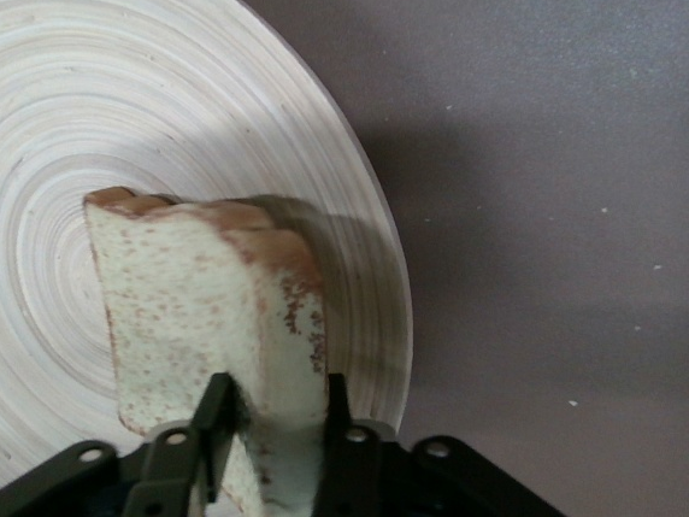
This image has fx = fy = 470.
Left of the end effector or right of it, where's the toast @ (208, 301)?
From what I can see, left.

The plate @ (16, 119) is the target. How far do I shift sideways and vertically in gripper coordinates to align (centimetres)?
It's 12.3 centimetres to the left and 10.4 centimetres up.

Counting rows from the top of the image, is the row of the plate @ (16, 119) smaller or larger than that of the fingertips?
The row number is smaller for the plate @ (16, 119).

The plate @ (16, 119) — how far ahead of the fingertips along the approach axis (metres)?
0.064 metres or so.

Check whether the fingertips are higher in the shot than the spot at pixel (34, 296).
No.

